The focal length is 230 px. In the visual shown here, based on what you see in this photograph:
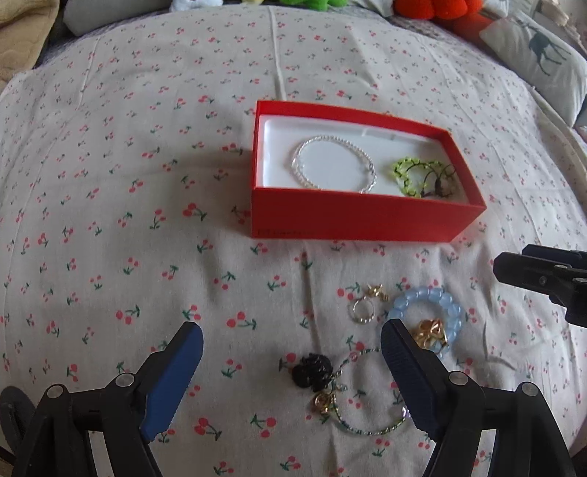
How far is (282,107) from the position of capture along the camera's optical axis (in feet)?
0.64

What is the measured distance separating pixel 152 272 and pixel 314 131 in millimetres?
165

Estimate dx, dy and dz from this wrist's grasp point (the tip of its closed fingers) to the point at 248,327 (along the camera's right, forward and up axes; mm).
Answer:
(-29, 35, -17)

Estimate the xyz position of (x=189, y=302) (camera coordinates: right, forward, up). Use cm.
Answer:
(-6.9, 16.7, -3.7)

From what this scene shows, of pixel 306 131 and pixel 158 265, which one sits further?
pixel 306 131

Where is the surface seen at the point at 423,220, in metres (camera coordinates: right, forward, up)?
(0.096, 0.183, 0.020)

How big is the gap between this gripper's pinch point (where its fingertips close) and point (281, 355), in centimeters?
4.6

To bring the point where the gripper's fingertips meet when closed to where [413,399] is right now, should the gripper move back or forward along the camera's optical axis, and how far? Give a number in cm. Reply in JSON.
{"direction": "back", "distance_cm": 6.0}

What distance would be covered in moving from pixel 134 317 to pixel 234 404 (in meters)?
0.09

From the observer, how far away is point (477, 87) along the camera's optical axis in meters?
0.36

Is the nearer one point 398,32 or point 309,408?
point 309,408

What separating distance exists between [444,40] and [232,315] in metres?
0.79

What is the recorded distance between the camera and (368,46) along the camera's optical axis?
13.14 inches

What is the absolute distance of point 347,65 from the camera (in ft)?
1.04

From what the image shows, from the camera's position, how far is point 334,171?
192 mm

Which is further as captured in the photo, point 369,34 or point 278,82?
point 369,34

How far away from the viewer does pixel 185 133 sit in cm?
23.5

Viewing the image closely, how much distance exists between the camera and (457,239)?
220 millimetres

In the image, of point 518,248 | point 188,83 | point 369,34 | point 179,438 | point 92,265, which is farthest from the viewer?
point 369,34

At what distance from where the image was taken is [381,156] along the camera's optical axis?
8.12 inches

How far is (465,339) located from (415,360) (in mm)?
143

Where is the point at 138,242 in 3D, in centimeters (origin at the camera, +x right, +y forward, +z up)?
(-11.7, 17.9, 0.3)

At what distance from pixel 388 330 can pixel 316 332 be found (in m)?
0.08

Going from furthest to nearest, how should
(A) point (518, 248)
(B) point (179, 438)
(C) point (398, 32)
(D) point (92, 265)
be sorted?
(C) point (398, 32) > (A) point (518, 248) > (D) point (92, 265) > (B) point (179, 438)

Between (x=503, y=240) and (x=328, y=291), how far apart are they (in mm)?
204

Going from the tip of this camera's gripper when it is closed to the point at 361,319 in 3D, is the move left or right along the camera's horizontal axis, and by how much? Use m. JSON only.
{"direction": "right", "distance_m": 0.047}

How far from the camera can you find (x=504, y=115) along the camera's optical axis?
35.3 centimetres
